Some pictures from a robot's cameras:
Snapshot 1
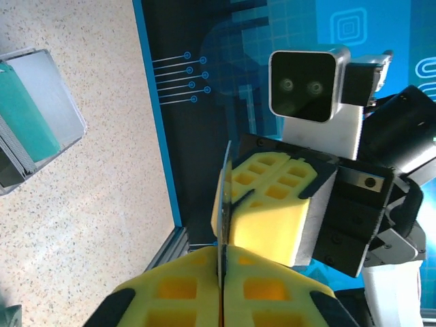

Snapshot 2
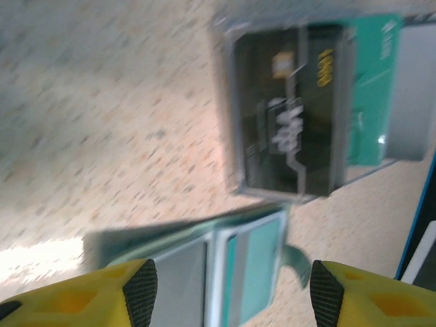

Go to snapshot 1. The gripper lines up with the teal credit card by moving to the left.
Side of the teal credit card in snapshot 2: right.
